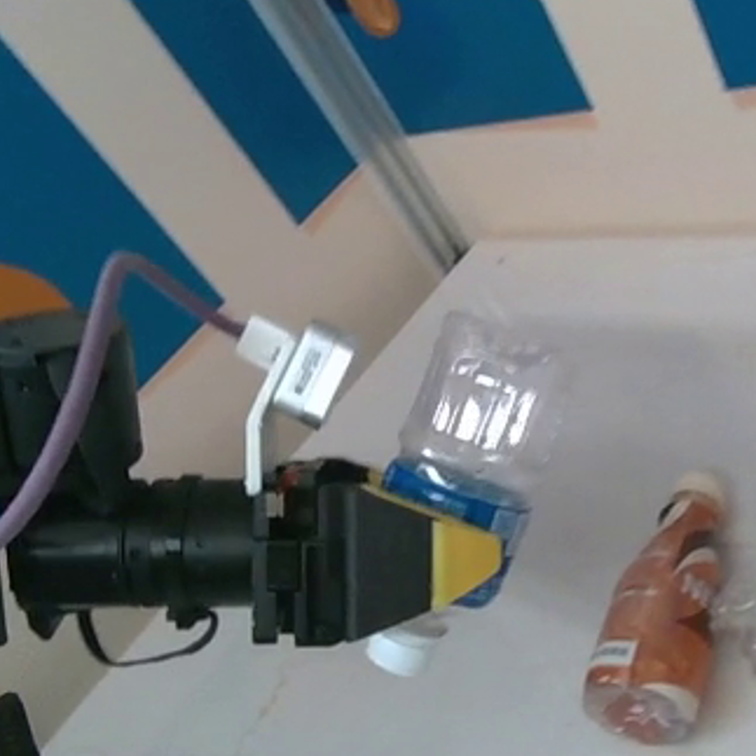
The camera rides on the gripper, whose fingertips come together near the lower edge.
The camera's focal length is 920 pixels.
- Hey, is the blue-labelled bottle within 560 millimeters of your fingertips right now? Answer in JSON.
- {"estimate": true}
